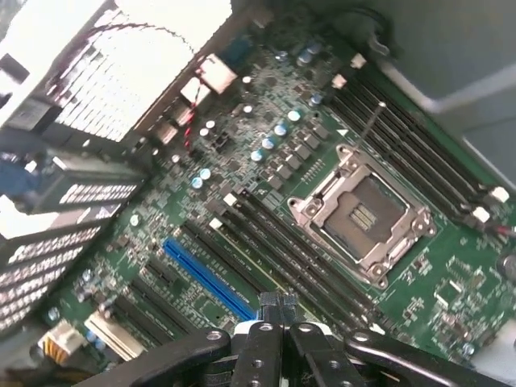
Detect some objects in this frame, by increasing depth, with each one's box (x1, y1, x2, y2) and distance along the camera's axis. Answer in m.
1. silver capacitor: [243, 105, 254, 118]; 0.233 m
2. silver capacitor: [242, 76, 252, 92]; 0.233 m
3. silver capacitor: [199, 127, 210, 139]; 0.235 m
4. silver capacitor: [171, 154, 181, 165]; 0.235 m
5. silver capacitor: [297, 50, 313, 67]; 0.237 m
6. green motherboard: [42, 6, 516, 364]; 0.239 m
7. black RAM slot: [181, 220, 268, 296]; 0.239 m
8. black RAM slot: [145, 257, 178, 286]; 0.240 m
9. black RAM slot: [339, 82, 478, 203]; 0.241 m
10. black RAM slot: [338, 93, 469, 208]; 0.241 m
11. black RAM slot: [129, 277, 197, 335]; 0.241 m
12. blue PCIe slot: [164, 239, 256, 321]; 0.242 m
13. black RAM slot: [114, 296, 173, 345]; 0.243 m
14. black RAM slot: [237, 189, 375, 310]; 0.243 m
15. black RAM slot: [331, 98, 462, 220]; 0.244 m
16. black RAM slot: [235, 203, 370, 316]; 0.245 m
17. black RAM slot: [225, 211, 364, 327]; 0.246 m
18. silver CPU socket: [288, 144, 436, 289]; 0.247 m
19. black RAM slot: [221, 218, 356, 332]; 0.248 m

